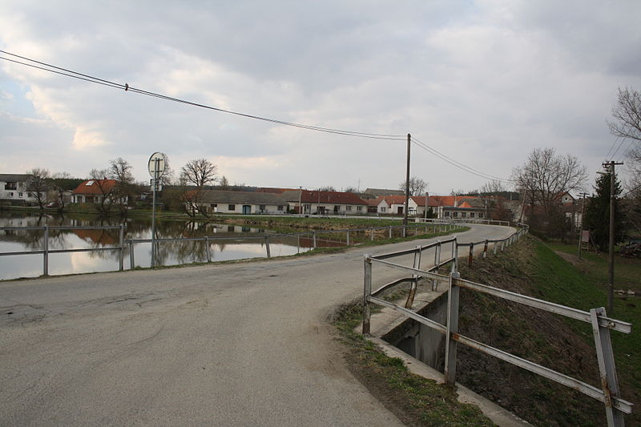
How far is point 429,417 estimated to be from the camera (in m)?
3.54

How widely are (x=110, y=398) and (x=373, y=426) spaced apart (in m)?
2.42

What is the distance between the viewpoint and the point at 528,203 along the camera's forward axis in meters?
69.7

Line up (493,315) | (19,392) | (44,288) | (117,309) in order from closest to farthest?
(19,392) → (117,309) → (44,288) → (493,315)

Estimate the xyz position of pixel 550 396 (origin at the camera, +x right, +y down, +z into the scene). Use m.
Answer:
(4.34, 3.47, 7.42)

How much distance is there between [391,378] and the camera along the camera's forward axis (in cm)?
436

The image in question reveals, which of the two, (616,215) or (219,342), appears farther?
(616,215)

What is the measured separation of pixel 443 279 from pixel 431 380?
1151 millimetres

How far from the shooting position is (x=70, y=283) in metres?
8.91

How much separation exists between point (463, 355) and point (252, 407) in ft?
18.5

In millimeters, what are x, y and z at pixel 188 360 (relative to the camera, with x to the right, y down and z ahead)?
(-1541, 1723, 4590)

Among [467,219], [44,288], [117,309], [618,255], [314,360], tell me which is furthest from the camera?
[467,219]

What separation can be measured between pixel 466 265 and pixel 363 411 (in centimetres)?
1201

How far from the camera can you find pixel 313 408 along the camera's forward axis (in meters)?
3.64

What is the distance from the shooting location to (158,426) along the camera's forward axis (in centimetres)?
321

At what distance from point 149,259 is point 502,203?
220 ft

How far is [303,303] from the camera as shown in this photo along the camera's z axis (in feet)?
25.2

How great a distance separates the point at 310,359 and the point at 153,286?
551 centimetres

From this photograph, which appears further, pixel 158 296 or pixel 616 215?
pixel 616 215

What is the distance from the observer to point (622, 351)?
1273cm

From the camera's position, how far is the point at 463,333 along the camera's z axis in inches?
344

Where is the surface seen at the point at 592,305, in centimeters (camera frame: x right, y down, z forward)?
(1400, 474, 2020)
